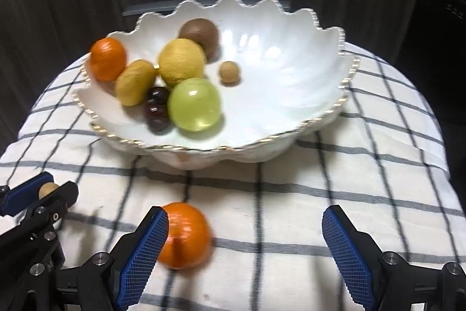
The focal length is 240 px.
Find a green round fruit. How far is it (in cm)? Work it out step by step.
Location: (195, 103)
Edge pixels: (190, 78), (198, 133)
Apparent size = sqrt((198 - 190)**2 + (133 - 78)**2) = 56 px
True size ~ 4.9 cm
Depth = focal length * true size / apparent size = 240 * 4.9 / 56 = 21.0 cm
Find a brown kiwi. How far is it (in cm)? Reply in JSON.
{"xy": [199, 32], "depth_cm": 27.7}
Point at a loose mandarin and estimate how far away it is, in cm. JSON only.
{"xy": [186, 236], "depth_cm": 13.8}
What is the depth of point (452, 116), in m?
0.436
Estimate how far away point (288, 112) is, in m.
0.240
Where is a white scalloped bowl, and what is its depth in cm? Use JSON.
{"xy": [281, 76], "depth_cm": 28.7}
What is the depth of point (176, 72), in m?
0.230
